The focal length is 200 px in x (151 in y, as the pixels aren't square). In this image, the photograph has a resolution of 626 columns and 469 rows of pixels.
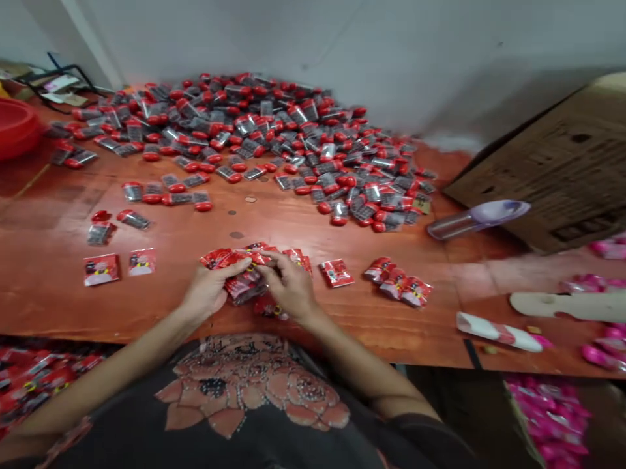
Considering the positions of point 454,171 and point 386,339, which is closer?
point 386,339

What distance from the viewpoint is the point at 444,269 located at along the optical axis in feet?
1.901

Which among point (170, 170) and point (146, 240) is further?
point (170, 170)

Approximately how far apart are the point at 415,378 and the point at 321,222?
81.1cm

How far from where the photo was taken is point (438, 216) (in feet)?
2.199

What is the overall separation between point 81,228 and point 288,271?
1.495ft

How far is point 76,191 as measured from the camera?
0.373 m

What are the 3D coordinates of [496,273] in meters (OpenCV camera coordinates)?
(0.464, 0.135, 0.647)

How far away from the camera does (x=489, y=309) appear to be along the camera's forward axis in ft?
1.893

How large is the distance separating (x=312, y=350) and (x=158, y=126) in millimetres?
786

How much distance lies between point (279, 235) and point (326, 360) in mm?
311

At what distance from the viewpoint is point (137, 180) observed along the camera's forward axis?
425mm

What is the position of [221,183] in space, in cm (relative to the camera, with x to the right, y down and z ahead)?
(-23.6, -17.2, 48.8)

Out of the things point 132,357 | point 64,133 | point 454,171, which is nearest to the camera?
point 132,357

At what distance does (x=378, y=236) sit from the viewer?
56.0cm

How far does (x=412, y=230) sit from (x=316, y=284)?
1.086 feet

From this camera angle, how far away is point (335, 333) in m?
0.298

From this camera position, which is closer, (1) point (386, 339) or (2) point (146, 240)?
(2) point (146, 240)

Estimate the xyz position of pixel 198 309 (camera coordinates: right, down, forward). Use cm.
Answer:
(-14.9, 13.1, 24.2)

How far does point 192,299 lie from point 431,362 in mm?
479

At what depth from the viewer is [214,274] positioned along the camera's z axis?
0.855 feet

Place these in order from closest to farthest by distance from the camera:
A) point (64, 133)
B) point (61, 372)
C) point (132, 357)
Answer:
point (132, 357) < point (61, 372) < point (64, 133)

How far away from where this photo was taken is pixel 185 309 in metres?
0.236
